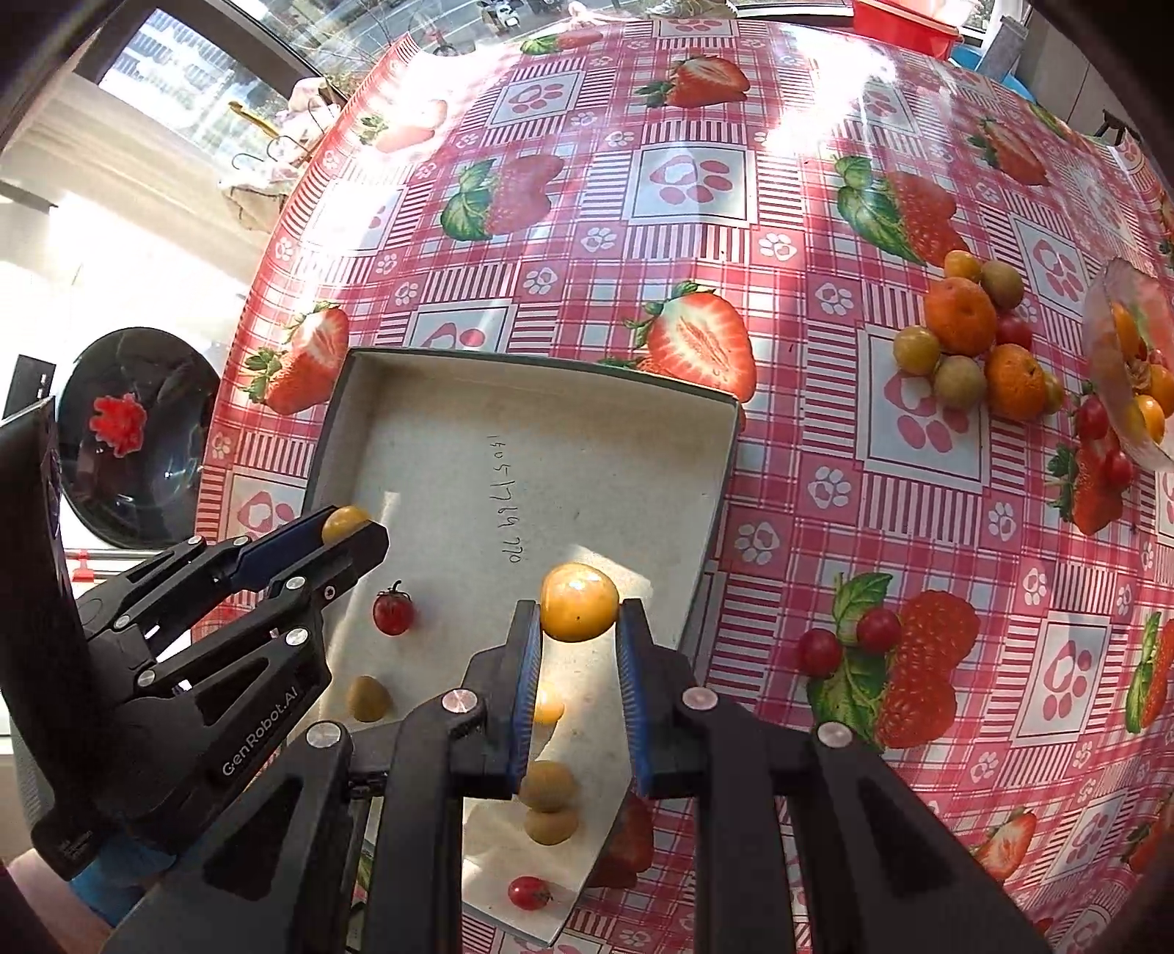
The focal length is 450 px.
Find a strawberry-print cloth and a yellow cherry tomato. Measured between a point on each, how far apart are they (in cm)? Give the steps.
Strawberry-print cloth: at (853, 478), depth ~ 17.1 cm
Yellow cherry tomato: at (577, 601), depth ~ 11.6 cm
Gap in the image plane ~ 12.7 cm
Depth gap = 17.1 - 11.6 = 5.5 cm
Straight-line distance = sqrt(gap in the image plane**2 + depth gap**2) = sqrt(12.7**2 + 5.5**2) = 13.8 cm
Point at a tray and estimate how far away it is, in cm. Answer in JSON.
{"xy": [613, 459], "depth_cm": 20.1}
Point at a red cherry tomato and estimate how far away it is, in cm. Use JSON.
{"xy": [393, 610], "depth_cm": 21.4}
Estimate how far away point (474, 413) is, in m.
0.227
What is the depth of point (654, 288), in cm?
20.8
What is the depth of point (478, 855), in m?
0.204
